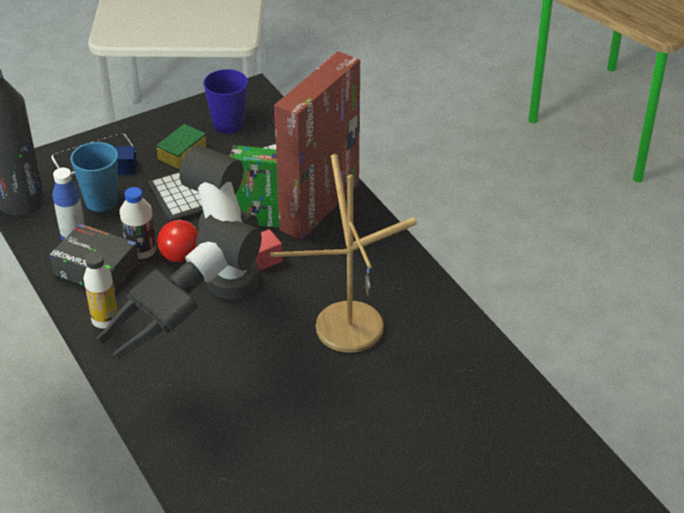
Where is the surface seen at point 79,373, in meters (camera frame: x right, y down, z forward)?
(-0.630, 0.280, 3.141)

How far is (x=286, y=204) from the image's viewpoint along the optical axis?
242.8 centimetres

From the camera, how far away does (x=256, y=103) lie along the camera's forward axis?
109.60 inches

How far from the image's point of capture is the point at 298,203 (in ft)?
7.890

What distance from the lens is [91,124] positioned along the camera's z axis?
12.666 feet

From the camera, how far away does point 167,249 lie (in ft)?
7.807

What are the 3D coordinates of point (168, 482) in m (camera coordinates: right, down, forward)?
(-0.271, 0.354, 2.052)

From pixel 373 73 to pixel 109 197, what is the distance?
1.693 m

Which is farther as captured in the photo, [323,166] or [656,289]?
[656,289]

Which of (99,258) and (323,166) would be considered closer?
(99,258)

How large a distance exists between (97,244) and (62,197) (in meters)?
0.106

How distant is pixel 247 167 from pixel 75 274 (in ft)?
1.205

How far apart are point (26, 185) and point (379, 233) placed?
0.742 meters

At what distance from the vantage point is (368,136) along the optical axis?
3.817 metres

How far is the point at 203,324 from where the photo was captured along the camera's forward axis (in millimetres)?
2304

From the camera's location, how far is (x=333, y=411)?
215.8 centimetres

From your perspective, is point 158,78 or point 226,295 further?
point 158,78

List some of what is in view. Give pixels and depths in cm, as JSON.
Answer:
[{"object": "box", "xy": [258, 184], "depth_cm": 242.5}]
